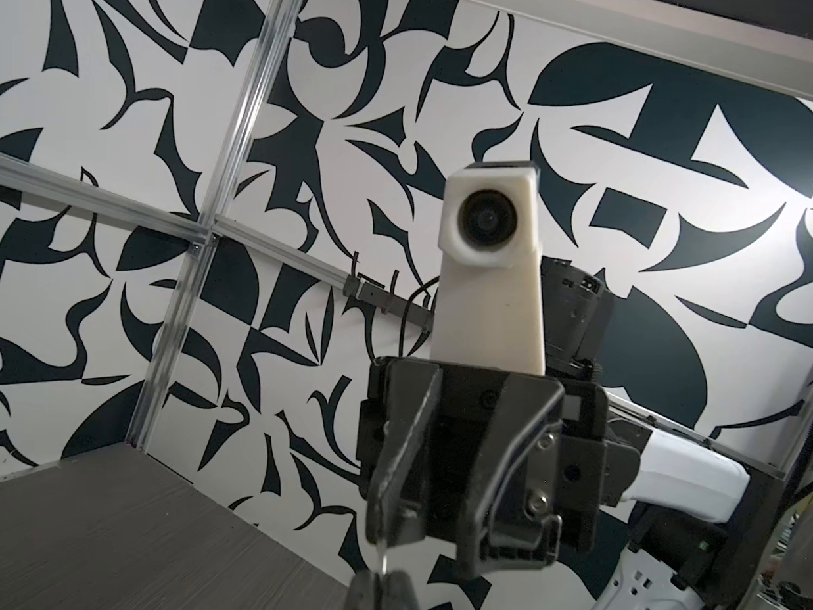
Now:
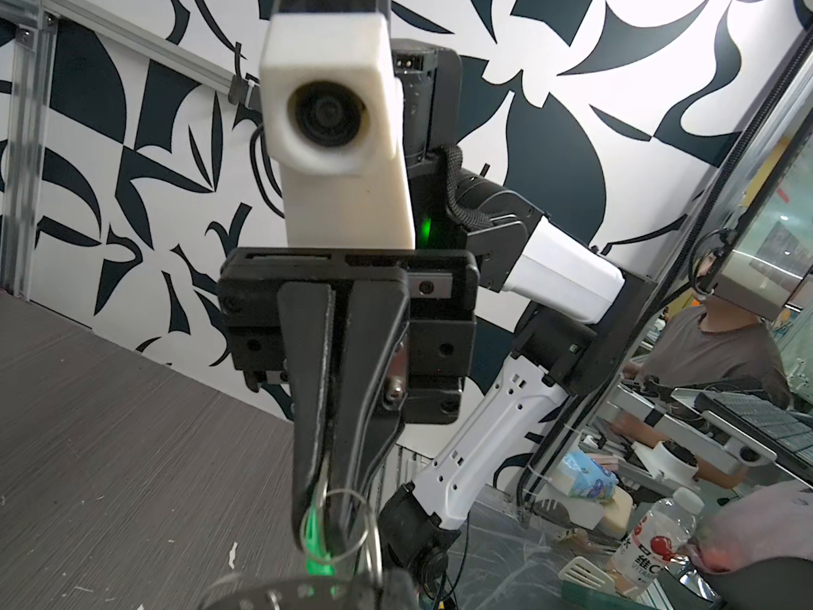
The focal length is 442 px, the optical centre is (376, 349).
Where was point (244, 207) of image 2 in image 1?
[345, 379]
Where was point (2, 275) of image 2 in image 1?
[131, 430]
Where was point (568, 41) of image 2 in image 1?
[646, 245]
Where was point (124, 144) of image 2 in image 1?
[251, 325]
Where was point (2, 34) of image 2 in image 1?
[179, 248]
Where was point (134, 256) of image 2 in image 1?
[242, 419]
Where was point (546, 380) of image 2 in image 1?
[676, 582]
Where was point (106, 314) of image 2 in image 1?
[208, 470]
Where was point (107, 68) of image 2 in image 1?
[249, 270]
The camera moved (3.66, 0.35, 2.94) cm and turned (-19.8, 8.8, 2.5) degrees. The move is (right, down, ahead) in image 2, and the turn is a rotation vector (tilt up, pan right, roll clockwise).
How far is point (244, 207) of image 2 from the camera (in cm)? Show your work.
In image 1: (345, 379)
Lens distortion: small, but non-square pixels can throw off triangulation
Estimated depth ~ 73.8 cm
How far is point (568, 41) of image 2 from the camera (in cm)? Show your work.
In image 1: (646, 245)
Lens distortion: small, but non-square pixels can throw off triangulation
Estimated depth ~ 61.4 cm
